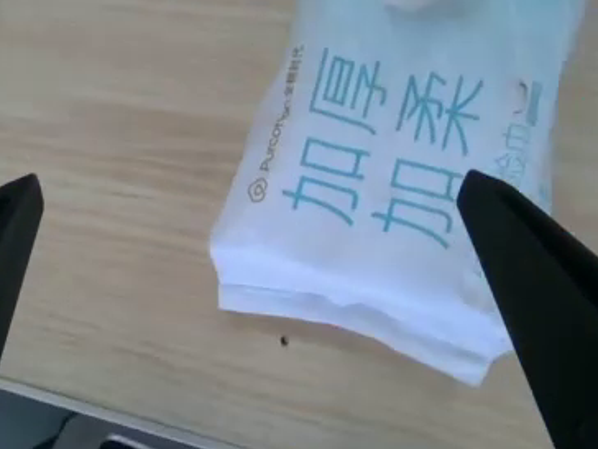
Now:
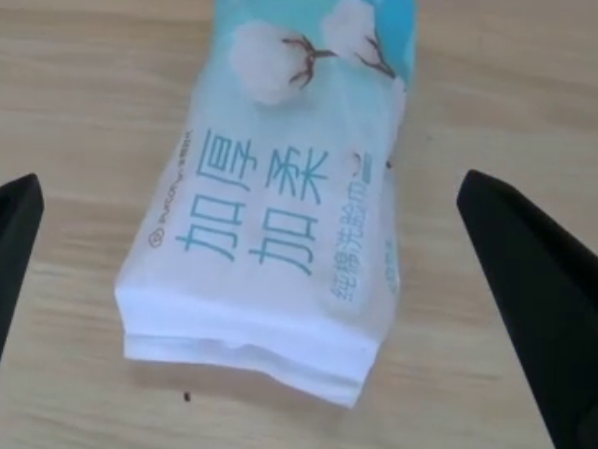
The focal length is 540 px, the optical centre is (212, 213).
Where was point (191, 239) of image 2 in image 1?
[300, 195]
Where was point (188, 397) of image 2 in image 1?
[285, 341]
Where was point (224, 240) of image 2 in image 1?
[341, 199]
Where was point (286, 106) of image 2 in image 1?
[430, 8]
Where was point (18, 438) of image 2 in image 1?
[109, 368]
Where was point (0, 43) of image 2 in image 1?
out of view
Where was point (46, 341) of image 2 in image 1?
[134, 271]
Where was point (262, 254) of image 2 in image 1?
[387, 219]
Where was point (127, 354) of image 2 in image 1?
[221, 305]
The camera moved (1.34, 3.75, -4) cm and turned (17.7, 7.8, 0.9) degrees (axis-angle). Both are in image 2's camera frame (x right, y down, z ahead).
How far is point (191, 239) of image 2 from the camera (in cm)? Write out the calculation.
Same point in image 1: (300, 195)
Lens distortion: small
Corrected for the turn = (300, 195) rotated by (-17.7, -7.8, -0.9) degrees = (228, 364)
Disparity in y = 364 - 239 = 125 px
Pixels from centre = 364 - 213 = 151 px
Depth = (focal length * move down - pixels from centre * move ahead) / disparity = (540 * 3.75 - 151 * (-4)) / 125 = (2025 - (-604)) / 125 = 2629 / 125 = 21.0 cm
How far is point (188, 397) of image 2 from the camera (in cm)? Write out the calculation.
Same point in image 1: (285, 341)
Lens distortion: small
Corrected for the turn = (285, 341) rotated by (-17.7, -7.8, -0.9) degrees = (219, 535)
Disparity in y = 535 - 397 = 138 px
Pixels from centre = 535 - 213 = 322 px
Depth = (focal length * move down - pixels from centre * move ahead) / disparity = (540 * 3.75 - 322 * (-4)) / 138 = (2025 - (-1288)) / 138 = 3313 / 138 = 24.0 cm
